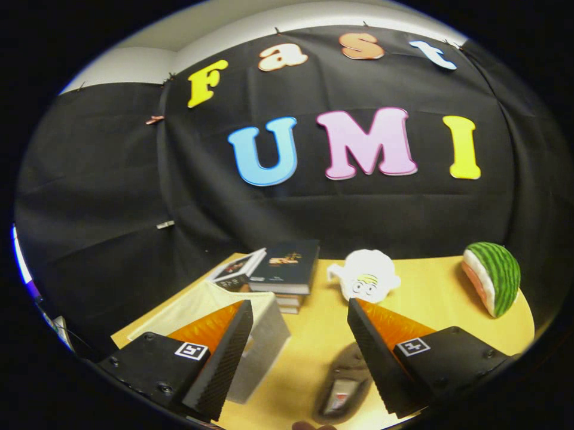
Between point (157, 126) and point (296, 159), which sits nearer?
point (296, 159)

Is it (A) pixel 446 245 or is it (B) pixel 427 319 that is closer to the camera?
(B) pixel 427 319

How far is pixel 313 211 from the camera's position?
781 mm

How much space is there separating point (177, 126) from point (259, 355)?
115.9 centimetres

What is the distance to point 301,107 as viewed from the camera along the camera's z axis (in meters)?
0.670

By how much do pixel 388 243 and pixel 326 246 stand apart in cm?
26.3

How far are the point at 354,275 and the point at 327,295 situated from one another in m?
0.119

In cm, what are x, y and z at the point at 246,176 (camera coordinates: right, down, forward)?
(-17.6, -19.2, 82.6)

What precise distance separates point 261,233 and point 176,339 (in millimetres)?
810

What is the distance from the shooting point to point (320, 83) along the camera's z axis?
610mm

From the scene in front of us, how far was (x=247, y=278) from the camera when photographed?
0.488 m

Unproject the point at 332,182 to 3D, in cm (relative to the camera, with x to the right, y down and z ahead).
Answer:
(17.3, -14.4, 72.4)

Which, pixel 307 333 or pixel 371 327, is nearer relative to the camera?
pixel 371 327

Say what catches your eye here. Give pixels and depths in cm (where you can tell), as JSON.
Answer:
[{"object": "yellow table", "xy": [433, 286], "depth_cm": 39.3}, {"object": "white plush toy", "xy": [366, 275], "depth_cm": 41.5}, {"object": "dark shoe", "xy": [345, 385]}, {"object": "pale translucent storage box", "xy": [263, 340], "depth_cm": 26.0}, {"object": "watermelon-slice toy", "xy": [492, 275]}]

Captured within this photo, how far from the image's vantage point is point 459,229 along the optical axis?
0.586 meters

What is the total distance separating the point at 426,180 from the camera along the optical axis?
0.597 metres

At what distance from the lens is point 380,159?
642mm

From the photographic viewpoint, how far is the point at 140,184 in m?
0.817
